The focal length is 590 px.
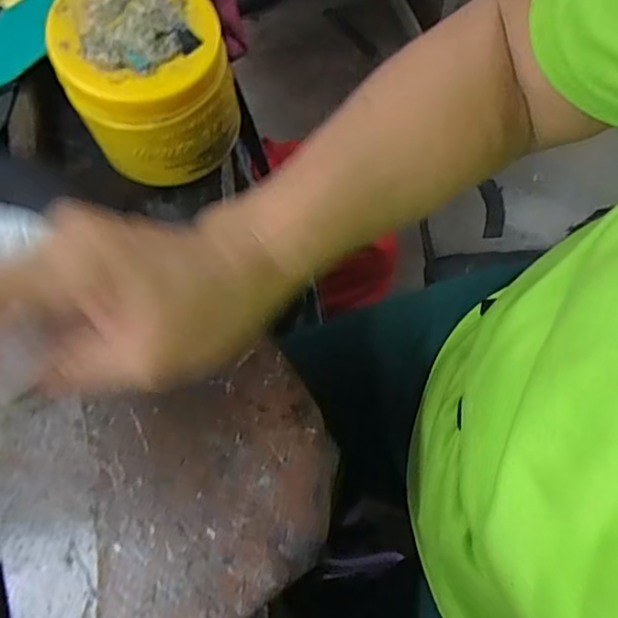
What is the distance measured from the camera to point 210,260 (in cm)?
23.3

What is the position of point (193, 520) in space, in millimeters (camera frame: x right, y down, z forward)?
(-62, 114, 319)

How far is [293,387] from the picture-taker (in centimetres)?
34.1

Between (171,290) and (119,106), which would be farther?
(119,106)

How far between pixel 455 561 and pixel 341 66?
127.5 cm

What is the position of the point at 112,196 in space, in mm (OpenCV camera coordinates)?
(-136, -78, 420)

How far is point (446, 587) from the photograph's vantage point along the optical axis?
361 millimetres

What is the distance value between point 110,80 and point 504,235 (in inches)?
38.93

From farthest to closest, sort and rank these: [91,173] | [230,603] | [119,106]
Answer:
[91,173], [119,106], [230,603]

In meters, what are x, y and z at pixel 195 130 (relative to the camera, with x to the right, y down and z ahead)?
(-0.068, -0.106, 0.364)

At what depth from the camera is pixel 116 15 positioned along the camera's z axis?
1.114 feet

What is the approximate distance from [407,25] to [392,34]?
0.160 ft

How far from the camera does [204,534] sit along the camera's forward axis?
31.6 centimetres

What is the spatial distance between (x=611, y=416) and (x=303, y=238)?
145 millimetres

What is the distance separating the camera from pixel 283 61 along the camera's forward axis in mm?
1383

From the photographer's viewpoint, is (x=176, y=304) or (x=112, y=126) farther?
(x=112, y=126)

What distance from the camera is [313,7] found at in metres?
1.45

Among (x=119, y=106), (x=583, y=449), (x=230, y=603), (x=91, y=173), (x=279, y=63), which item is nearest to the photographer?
(x=583, y=449)

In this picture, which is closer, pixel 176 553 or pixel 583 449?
pixel 583 449

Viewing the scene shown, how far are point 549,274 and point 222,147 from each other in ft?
0.72

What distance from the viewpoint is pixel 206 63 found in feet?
1.12

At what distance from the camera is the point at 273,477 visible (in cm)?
32.5
